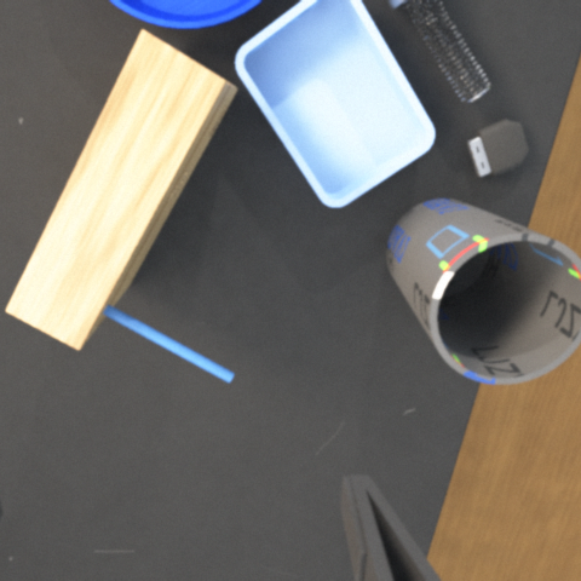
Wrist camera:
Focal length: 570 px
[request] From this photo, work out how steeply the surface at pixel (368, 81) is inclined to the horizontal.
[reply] 0°
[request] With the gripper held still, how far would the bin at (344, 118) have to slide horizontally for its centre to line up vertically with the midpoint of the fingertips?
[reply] 9 cm
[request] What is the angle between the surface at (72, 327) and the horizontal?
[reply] 0°
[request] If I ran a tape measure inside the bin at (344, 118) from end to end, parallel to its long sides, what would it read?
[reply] 9 cm
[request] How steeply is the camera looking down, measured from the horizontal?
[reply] 72°
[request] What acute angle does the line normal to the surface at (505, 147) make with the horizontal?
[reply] 90°
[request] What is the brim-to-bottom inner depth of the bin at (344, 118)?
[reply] 2 cm
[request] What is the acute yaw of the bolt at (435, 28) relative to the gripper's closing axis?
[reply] 53°
